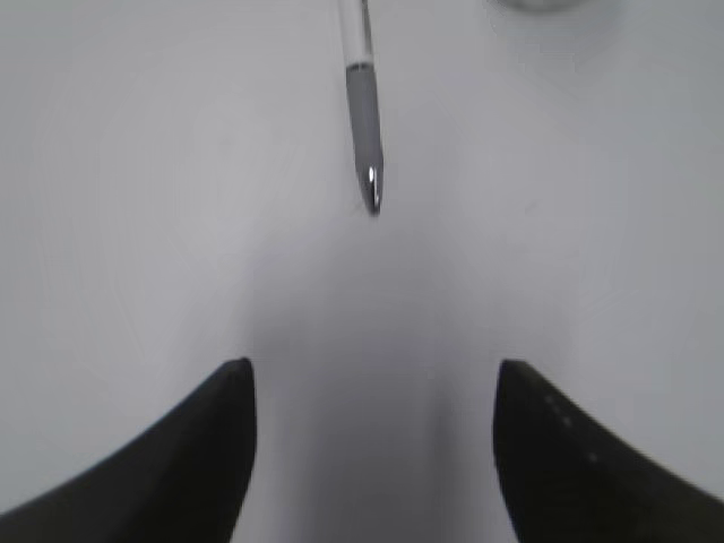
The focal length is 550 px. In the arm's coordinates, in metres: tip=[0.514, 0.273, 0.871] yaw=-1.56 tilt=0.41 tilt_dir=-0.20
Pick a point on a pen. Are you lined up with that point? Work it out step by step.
Pen: at (363, 102)
Spot straight below the gripper: (347, 350)
Error right in the image ≈ 0.004 m
Error up in the image ≈ 0.094 m
Image right, in the arm's axes = (cos(yaw), sin(yaw)) = (cos(-1.56), sin(-1.56)) = (0.011, -1.000)
Image up, in the arm's axes = (-sin(yaw), cos(yaw)) = (1.000, 0.011)
Move = error right × image right + error up × image up = 0.004 × (0.011, -1.000) + 0.094 × (1.000, 0.011) = (0.094, -0.003) m
New position = tip + move = (0.514, 0.273) + (0.094, -0.003) = (0.608, 0.270) m
Distance to move = √(0.094² + (-0.003)²) = 0.094 m
Lined up (within 0.02 m)? 0.094 ≥ 0.02, so no
